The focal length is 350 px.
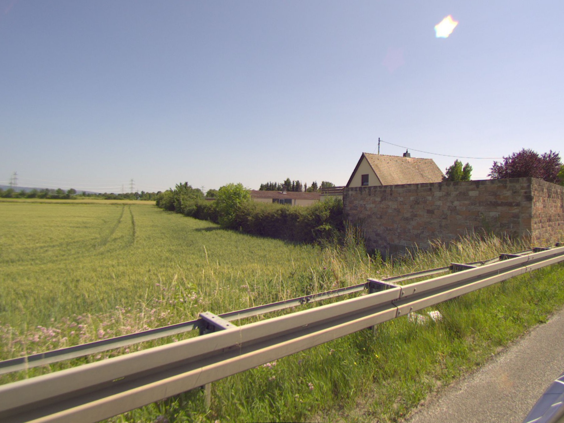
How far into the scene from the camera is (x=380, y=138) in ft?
134

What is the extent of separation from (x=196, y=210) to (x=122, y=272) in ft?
136

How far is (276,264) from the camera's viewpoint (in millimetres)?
12335

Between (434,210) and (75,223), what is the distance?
115ft

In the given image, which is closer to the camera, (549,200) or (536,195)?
(536,195)

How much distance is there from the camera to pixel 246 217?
28347mm

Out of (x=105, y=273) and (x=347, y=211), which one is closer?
(x=105, y=273)

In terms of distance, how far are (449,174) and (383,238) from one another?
1235 inches

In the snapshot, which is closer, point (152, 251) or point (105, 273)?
point (105, 273)

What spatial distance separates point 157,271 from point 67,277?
7.30 feet

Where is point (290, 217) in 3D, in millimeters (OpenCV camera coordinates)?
(502, 358, 20852)

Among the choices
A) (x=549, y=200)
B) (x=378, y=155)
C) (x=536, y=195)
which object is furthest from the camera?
(x=378, y=155)

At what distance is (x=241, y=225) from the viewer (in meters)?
29.6

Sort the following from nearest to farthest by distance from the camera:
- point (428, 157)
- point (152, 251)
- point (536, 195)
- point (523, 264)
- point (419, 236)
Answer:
1. point (523, 264)
2. point (536, 195)
3. point (419, 236)
4. point (152, 251)
5. point (428, 157)

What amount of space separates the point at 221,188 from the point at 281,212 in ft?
32.4

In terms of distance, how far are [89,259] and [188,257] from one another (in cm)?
379

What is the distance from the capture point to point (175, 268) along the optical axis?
10801 millimetres

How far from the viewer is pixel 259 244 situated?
1834 centimetres

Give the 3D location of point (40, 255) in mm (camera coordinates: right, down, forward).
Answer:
(-10699, 1849, 15598)

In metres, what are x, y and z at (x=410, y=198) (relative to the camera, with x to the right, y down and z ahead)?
(5.00, -0.49, 13.58)

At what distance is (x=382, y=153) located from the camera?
40.6m

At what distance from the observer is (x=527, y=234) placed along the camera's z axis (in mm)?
9577

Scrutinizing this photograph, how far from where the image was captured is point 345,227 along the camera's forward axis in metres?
16.6
